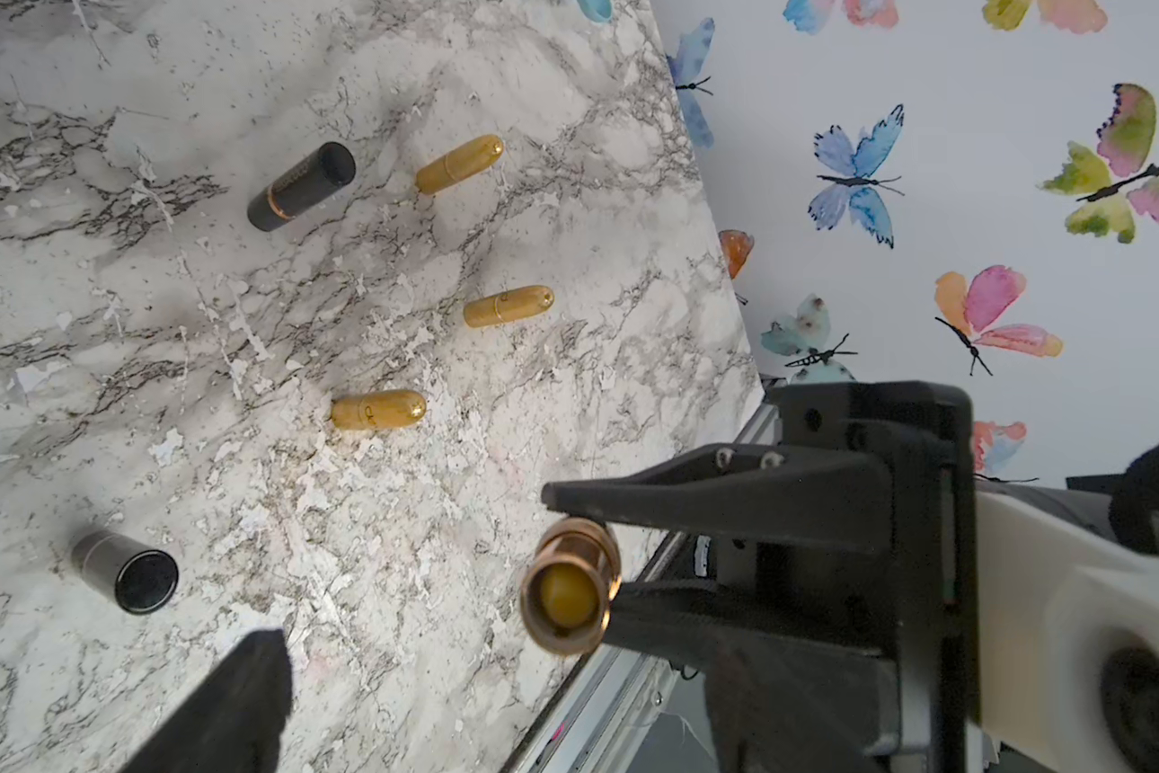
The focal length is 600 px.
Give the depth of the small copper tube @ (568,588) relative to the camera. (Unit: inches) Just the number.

5.2

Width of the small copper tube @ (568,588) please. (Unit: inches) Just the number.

0.7

